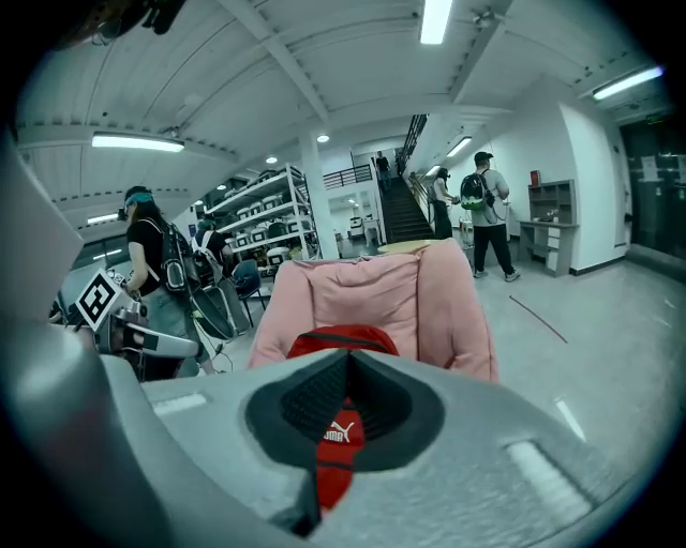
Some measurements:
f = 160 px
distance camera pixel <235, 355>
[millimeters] 1389 millimeters
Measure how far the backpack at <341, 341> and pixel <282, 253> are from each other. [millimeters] 2151 millimeters
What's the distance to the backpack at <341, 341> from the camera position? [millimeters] 361 millimeters
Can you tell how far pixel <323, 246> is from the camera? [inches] 105.2 inches
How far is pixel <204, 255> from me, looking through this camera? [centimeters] 129.2 centimeters
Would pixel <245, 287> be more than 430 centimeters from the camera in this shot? no
